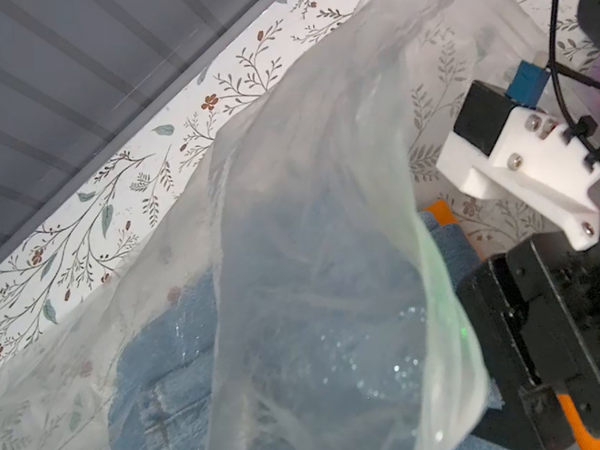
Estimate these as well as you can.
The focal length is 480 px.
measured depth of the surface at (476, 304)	17.1 centimetres
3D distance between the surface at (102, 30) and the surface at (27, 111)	10.9 centimetres
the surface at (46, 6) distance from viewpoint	48.0 centimetres
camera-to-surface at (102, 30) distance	51.2 centimetres
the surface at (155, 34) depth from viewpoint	53.3 centimetres
